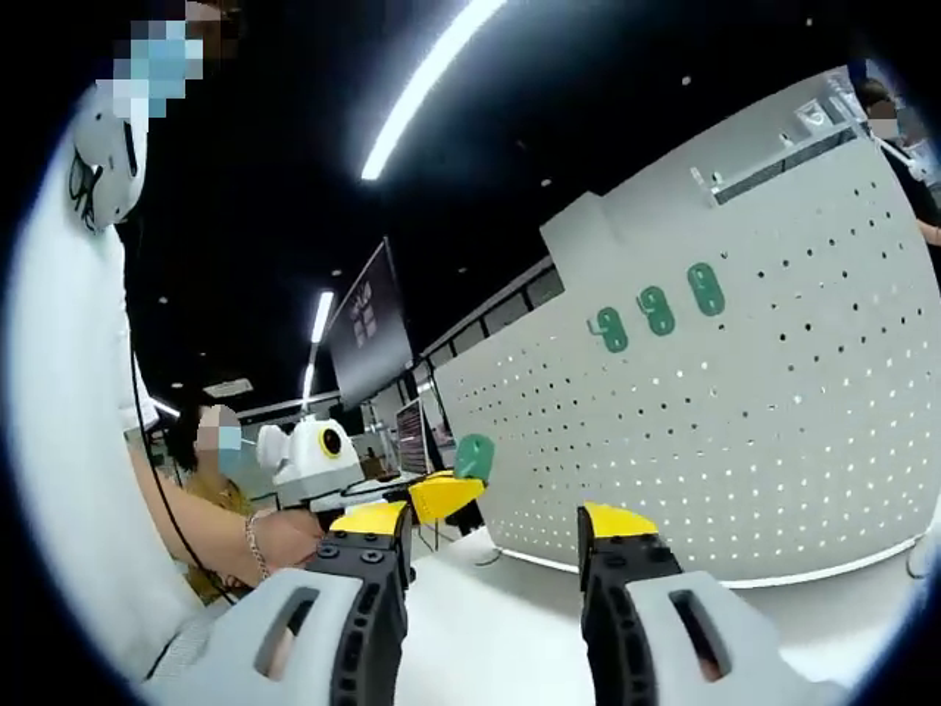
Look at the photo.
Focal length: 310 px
Q1. From this photo, how wide is the hook assembly at 472,455?
A1. 26 millimetres or so.

Q2. In the actual world, the hook assembly at 472,455 is how far from the mounting plate at 734,427?
A2. Roughly 223 millimetres.

